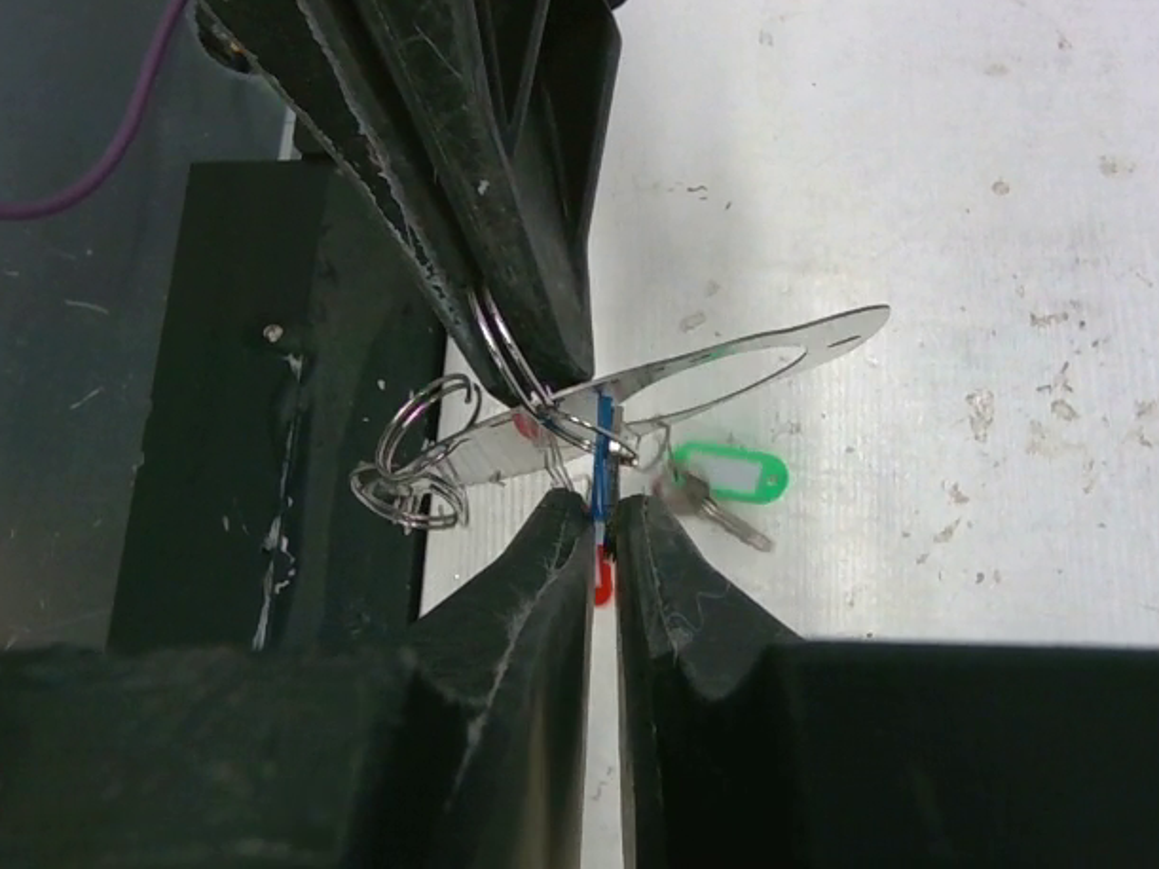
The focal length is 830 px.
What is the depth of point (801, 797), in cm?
3.4
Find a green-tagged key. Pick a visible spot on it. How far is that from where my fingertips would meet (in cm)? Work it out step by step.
Where the fingertips would meet: pixel (603, 513), depth ≈ 14.9 cm
Green-tagged key: pixel (746, 475), depth ≈ 33.8 cm
Ahead = object depth − fingertip depth = 33.8 − 14.9 = 18.9 cm
Right of the fingertips ≈ 5.5 cm
Down from the fingertips ≈ 0.8 cm
Total distance = √(ahead² + right² + down²) = √(18.9² + 5.5² + 0.8²) = 19.7 cm
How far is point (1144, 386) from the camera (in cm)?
32.8
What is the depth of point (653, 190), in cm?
37.1
